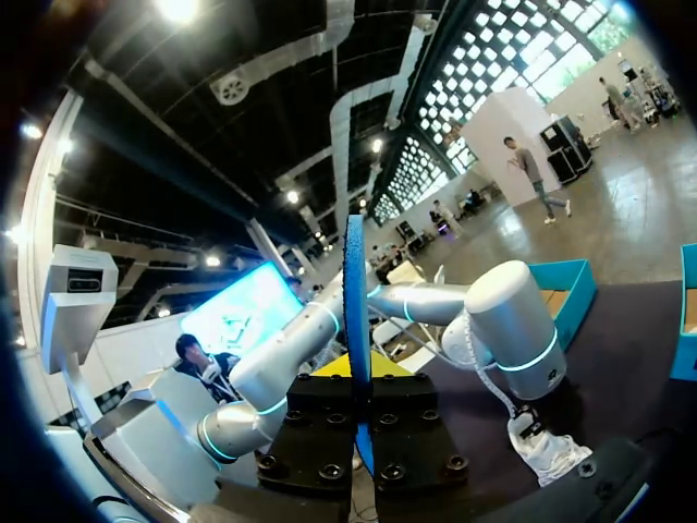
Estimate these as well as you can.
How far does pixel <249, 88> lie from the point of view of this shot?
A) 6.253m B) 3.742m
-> B) 3.742m
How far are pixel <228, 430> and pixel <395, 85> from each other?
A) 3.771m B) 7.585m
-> B) 7.585m
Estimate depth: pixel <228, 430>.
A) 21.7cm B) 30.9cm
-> B) 30.9cm
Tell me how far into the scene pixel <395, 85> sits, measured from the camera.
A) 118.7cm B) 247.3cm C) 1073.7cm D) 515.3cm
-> D) 515.3cm
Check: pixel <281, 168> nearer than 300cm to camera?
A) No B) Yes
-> A) No
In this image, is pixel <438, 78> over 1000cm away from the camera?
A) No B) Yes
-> A) No
